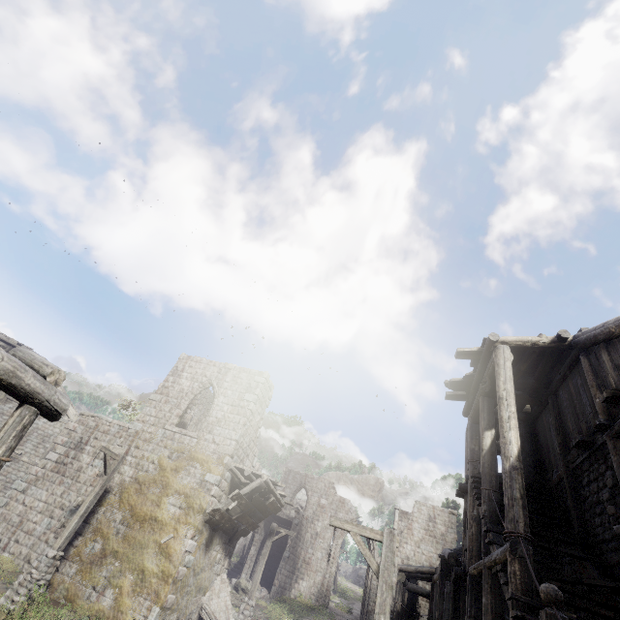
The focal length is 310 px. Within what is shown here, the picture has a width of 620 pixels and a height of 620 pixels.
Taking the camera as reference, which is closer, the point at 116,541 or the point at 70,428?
the point at 116,541

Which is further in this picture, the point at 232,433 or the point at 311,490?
the point at 311,490

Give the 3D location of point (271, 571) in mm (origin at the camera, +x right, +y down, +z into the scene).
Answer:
(-3794, 25884, 30734)

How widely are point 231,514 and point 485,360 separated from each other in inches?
525

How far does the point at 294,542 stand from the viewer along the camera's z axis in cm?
2889

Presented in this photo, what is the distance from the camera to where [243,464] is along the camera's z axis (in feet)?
54.9

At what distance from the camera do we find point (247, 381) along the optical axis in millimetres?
17797

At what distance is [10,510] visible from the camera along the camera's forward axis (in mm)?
15539

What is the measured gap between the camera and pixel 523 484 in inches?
268

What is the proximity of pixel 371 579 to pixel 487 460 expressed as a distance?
28812 mm

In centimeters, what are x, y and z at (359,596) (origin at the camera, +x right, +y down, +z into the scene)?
(705, 4043, 4378)

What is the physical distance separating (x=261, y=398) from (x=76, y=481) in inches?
405

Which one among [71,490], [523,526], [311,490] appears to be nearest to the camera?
[523,526]

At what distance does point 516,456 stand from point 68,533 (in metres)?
15.7

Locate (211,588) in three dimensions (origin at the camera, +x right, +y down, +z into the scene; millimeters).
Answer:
(-4790, 13568, 15102)

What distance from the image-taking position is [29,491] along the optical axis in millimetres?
16062

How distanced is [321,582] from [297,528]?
5.77 metres

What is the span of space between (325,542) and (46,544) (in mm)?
25902

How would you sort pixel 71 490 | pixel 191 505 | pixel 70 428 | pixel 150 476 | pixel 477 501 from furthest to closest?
1. pixel 70 428
2. pixel 71 490
3. pixel 150 476
4. pixel 191 505
5. pixel 477 501

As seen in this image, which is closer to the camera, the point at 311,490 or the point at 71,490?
the point at 71,490

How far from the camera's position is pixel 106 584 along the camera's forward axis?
1203cm

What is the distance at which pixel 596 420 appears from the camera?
23.3 feet

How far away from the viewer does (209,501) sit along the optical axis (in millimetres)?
13836
